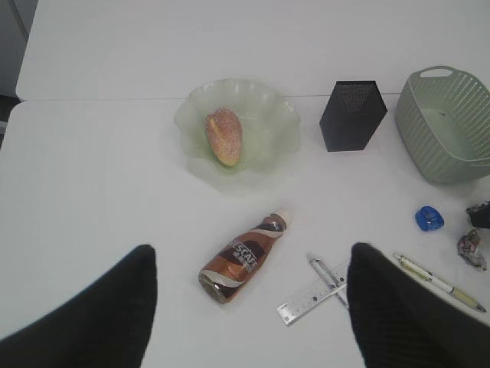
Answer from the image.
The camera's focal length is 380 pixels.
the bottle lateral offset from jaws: Left: 2.1 cm
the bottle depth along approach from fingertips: 32.4 cm
